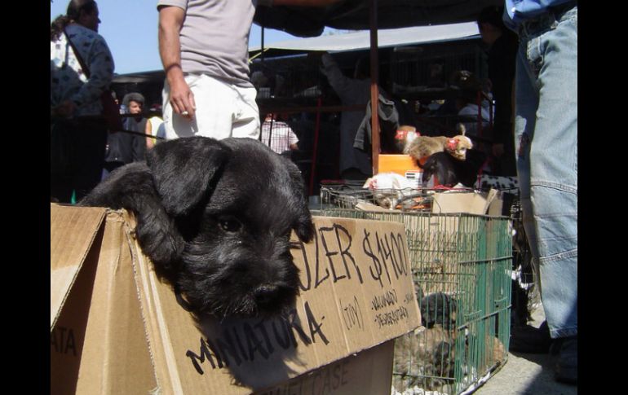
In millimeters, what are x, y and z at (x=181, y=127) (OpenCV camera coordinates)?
(-722, -382, 3570)

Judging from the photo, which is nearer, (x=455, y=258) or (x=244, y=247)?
(x=244, y=247)

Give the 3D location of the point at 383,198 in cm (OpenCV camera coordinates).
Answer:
(47, 1, 443)

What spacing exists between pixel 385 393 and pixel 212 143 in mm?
1581

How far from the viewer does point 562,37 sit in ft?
11.7

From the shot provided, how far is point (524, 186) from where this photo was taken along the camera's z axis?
410 cm

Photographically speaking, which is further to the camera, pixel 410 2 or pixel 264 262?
pixel 410 2

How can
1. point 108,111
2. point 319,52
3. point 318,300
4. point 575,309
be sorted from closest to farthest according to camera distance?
point 318,300 → point 575,309 → point 108,111 → point 319,52

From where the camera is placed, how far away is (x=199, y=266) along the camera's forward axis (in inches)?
72.7

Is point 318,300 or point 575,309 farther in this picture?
point 575,309

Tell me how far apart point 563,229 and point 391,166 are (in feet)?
7.87

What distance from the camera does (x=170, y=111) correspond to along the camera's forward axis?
360 centimetres

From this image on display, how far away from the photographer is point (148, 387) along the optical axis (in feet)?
5.85

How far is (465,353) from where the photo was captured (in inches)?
144

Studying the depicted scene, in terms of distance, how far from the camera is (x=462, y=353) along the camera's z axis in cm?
357

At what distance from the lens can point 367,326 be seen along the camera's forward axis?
2723mm

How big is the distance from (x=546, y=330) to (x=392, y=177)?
1.60 m

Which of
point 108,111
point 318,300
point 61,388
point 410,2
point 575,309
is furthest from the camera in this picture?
point 410,2

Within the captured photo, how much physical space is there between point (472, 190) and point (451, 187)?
0.88 ft

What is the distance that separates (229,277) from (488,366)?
2588 mm

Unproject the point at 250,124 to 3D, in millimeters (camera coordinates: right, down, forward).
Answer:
(-378, -439, 3918)

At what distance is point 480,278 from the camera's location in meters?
3.86

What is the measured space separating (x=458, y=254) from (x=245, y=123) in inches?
57.1
